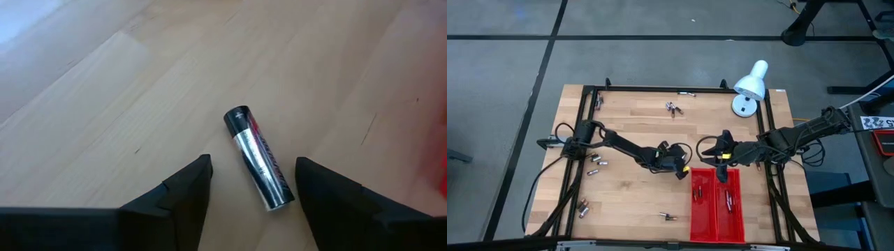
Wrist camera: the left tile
I want the one farther from the camera, the dark cap at <238, 120> or point <398, 36>. Reply in plain English.
Answer:
Checking the dark cap at <238, 120> against point <398, 36>, the farther from the camera turns out to be point <398, 36>.
Q: distance between the dark cap at <238, 120> and point <335, 238> (centimetres)? Reply in plain English.
Answer:
Measured in 3D, the distance from the dark cap at <238, 120> to point <335, 238> is 5.5 centimetres.
depth of point <425, 98>
Measure in centimetres. Reply in plain English.
Answer:
From the lens, point <425, 98> is about 11.8 centimetres away.
what is distance of point <171, 69> to the camera
Measure in centimetres. Reply in plain English.
Answer:
The picture puts point <171, 69> at a depth of 12.4 centimetres.
